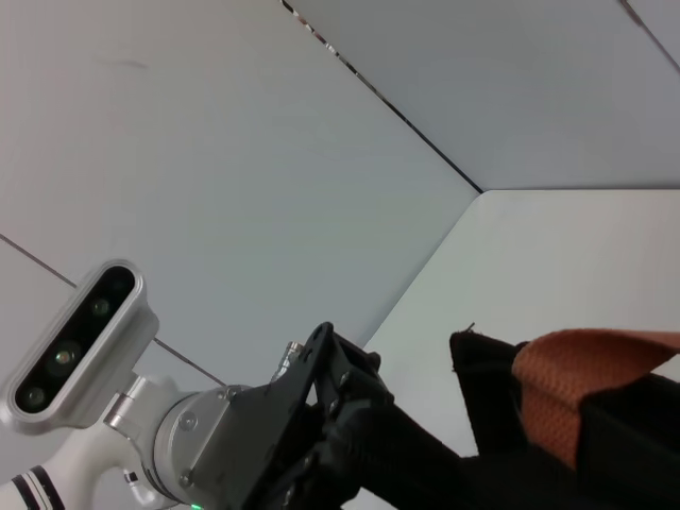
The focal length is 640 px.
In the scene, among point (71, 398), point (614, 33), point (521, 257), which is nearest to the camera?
point (71, 398)

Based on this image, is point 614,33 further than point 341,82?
No

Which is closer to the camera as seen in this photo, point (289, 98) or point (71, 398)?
point (71, 398)

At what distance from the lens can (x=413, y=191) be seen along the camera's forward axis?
84.3 cm

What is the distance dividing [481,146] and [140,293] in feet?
1.711

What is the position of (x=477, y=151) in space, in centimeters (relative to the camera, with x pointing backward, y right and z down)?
(-77.5, 15.7, -12.7)

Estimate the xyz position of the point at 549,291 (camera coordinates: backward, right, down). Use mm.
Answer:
(-610, 191, 33)

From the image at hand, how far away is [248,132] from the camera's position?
76.1cm

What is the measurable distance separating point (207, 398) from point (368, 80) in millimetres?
572

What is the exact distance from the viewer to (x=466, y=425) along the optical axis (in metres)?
0.579

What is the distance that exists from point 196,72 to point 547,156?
39.8 centimetres

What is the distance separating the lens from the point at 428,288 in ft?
2.635

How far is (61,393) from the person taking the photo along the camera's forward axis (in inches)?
12.15

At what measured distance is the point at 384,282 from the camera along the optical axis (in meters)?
0.847

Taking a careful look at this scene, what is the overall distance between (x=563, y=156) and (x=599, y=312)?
192mm

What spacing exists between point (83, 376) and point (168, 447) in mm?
54

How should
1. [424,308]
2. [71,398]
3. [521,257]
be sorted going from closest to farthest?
1. [71,398]
2. [521,257]
3. [424,308]

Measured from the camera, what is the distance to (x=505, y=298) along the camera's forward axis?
2.167 feet

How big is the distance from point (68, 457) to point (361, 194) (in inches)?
21.42

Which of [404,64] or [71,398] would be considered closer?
[71,398]

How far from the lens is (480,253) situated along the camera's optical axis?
757 millimetres

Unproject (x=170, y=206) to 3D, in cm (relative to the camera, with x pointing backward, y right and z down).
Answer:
(-74.3, -20.3, -5.8)

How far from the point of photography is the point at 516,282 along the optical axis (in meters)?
0.662
